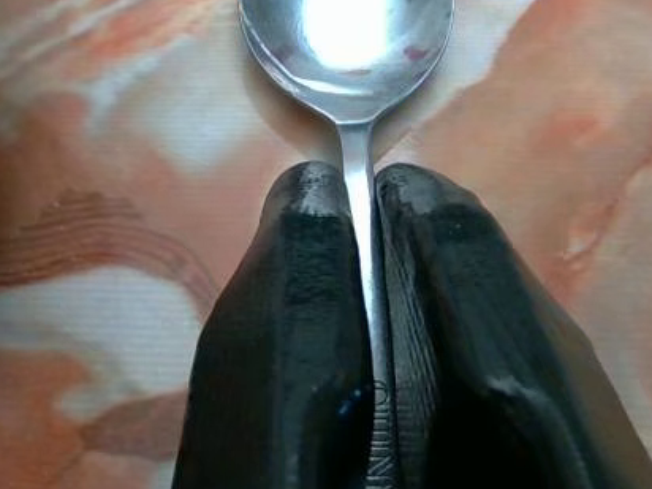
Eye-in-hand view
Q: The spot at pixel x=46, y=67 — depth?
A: Close to 12.0 centimetres.
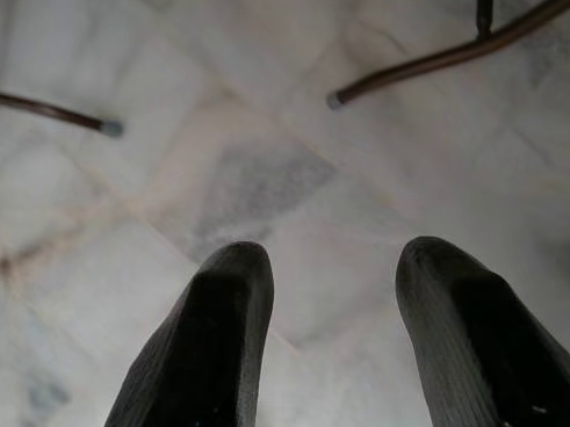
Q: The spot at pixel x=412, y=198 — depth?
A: Close to 71.9 centimetres.
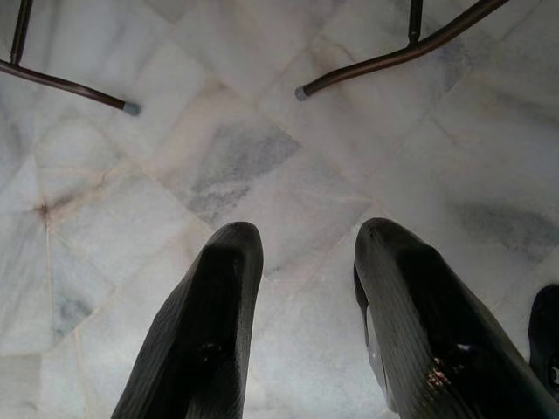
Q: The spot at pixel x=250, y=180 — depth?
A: Close to 75.0 centimetres.
